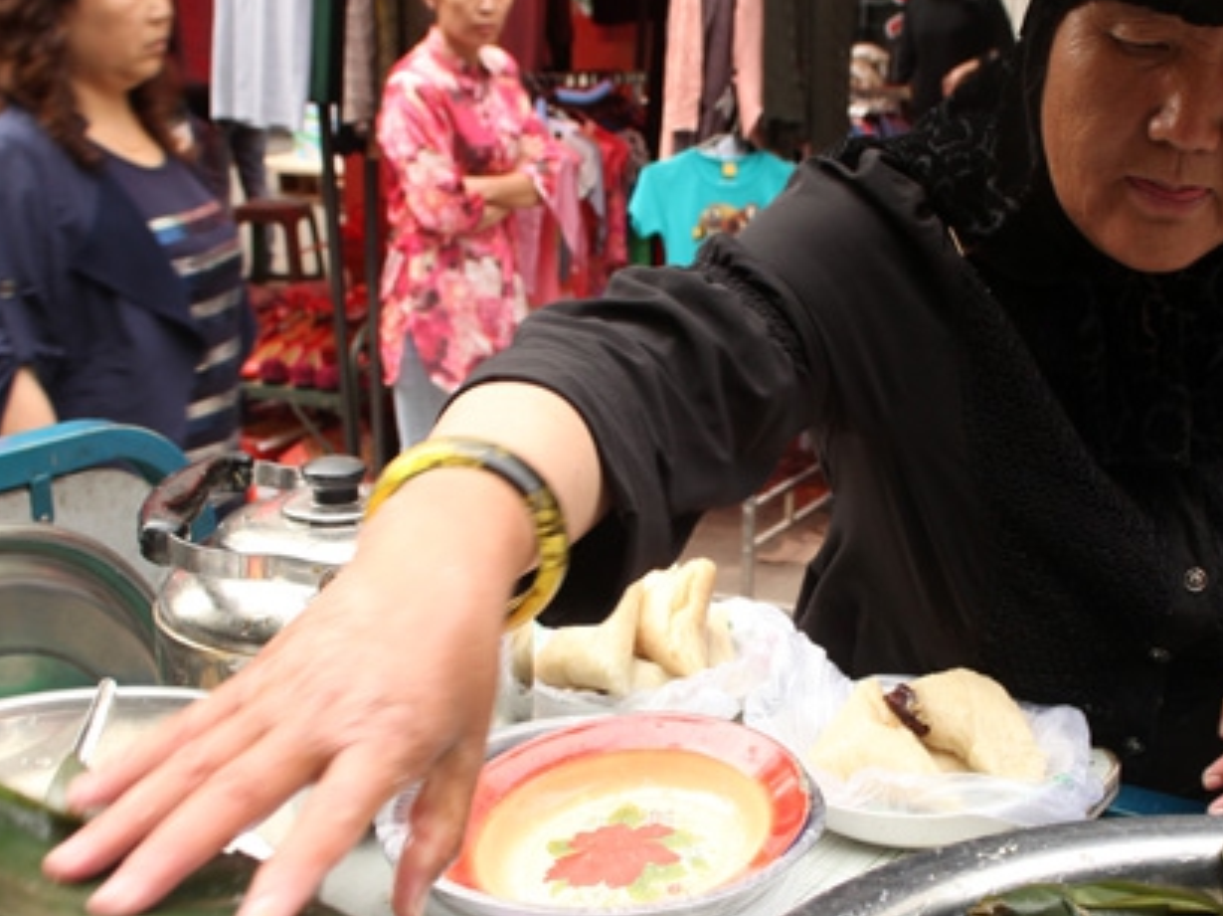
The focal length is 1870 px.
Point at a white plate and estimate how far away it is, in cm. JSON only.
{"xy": [944, 822], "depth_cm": 110.7}
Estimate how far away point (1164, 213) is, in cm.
107.7
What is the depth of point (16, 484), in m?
1.337
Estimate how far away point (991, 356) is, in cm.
113.7
